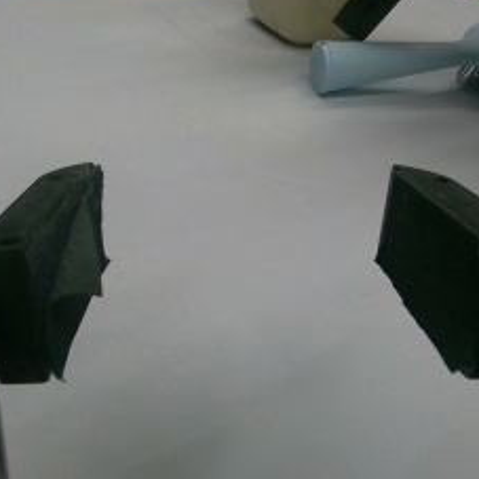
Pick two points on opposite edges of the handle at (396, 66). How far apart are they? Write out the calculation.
Actual size: about 9.0 cm
Edges: (311, 66), (452, 66)
Apparent size = 452 - 311 = 141 px
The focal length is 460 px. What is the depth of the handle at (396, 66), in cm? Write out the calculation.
Distance = focal length * actual size / apparent size = 460 * 9.0 / 141 = 29.4 cm
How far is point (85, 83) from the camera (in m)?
0.277
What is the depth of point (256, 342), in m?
0.155
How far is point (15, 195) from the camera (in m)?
0.198
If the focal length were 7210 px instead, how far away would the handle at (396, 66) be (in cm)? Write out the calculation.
Distance = focal length * actual size / apparent size = 7210 * 9.0 / 141 = 460.2 cm
